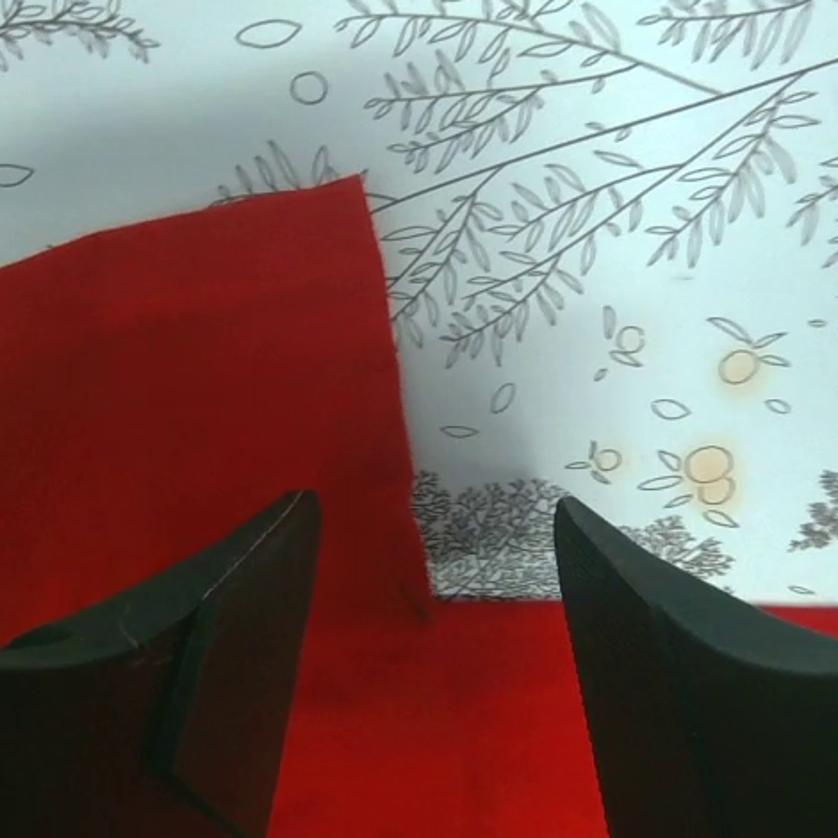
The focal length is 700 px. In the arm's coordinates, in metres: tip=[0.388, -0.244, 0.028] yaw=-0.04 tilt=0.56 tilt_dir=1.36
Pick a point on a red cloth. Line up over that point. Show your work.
Red cloth: pixel (100, 402)
Spot straight below the gripper: (425, 487)
Offset right in the image ≈ -0.068 m
Offset up in the image ≈ 0.023 m
Image right, in the arm's axes = (cos(yaw), sin(yaw)) = (cos(-0.04), sin(-0.04)) = (0.999, -0.040)
Image up, in the arm's axes = (-sin(yaw), cos(yaw)) = (0.040, 0.999)
Move = offset right * image right + offset up * image up = -0.068 * (0.999, -0.040) + 0.023 * (0.040, 0.999) = (-0.067, 0.026) m
New position = tip + move = (0.388, -0.244) + (-0.067, 0.026) = (0.321, -0.218) m
Distance to move = sqrt((-0.067)^2 + 0.026^2) = 0.072 m
Lined up before the move (within 0.02 m)? 0.072 >= 0.02, so no
